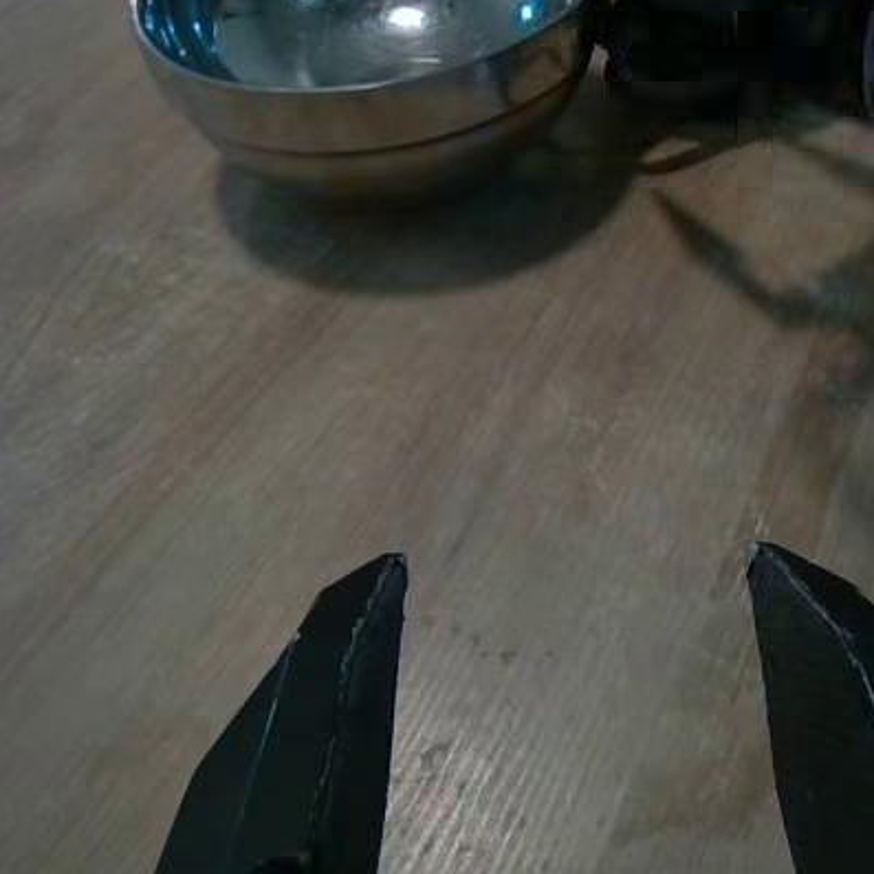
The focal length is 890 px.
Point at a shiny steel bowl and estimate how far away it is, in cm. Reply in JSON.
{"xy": [346, 67], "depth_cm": 34.7}
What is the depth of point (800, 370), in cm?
28.0
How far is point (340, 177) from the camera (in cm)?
29.4
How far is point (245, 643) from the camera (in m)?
0.238
